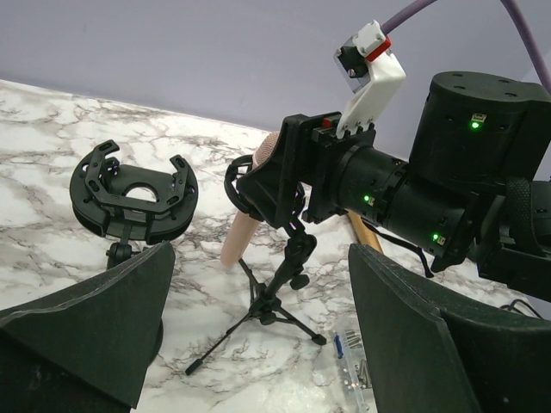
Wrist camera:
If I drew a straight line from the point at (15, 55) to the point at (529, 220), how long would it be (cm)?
roughly 76.7 cm
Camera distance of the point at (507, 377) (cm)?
roughly 5.5 cm
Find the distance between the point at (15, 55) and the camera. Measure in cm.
roughly 58.1 cm
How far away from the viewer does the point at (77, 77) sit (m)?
roughly 0.631 m
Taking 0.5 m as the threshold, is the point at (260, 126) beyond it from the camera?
yes
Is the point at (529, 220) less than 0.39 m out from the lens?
yes
